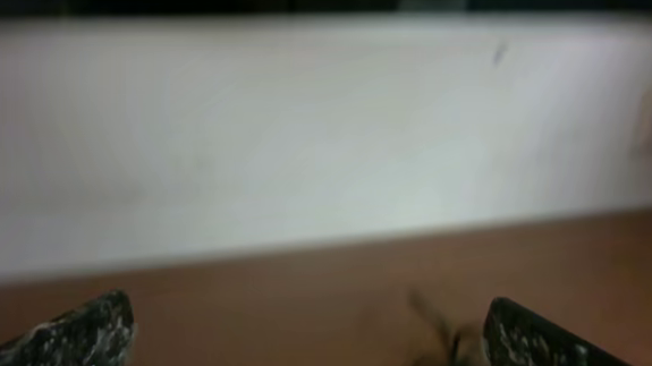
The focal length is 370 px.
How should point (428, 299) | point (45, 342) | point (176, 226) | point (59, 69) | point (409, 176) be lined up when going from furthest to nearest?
point (409, 176), point (176, 226), point (59, 69), point (428, 299), point (45, 342)

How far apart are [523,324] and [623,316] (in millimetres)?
504

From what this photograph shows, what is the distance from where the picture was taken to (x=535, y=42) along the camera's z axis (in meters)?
0.658

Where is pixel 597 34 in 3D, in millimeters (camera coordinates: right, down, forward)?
(493, -271, 677)

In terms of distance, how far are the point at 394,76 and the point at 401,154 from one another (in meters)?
0.140

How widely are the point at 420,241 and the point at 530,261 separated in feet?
0.545

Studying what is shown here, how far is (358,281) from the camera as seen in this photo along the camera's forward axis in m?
0.526

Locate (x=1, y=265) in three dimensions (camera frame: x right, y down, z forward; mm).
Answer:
(-518, 132, 567)

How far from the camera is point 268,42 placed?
569 millimetres

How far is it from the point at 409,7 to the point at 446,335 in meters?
0.511

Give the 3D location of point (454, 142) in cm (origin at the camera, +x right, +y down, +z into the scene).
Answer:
(23.8, -7.6, 69.0)

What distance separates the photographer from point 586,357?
64 millimetres

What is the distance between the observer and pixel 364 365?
15.12 inches

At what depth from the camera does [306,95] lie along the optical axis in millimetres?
607

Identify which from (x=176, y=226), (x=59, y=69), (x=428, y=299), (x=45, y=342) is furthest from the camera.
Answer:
(x=176, y=226)

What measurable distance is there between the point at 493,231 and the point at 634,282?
7.94 inches

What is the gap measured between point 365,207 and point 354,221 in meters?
0.034

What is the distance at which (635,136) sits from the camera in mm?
769

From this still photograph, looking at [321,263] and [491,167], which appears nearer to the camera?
[321,263]

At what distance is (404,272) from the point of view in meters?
0.546

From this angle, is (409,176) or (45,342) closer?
(45,342)

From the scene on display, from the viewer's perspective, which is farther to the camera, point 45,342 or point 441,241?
point 441,241

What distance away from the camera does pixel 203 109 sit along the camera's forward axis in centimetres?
58.1
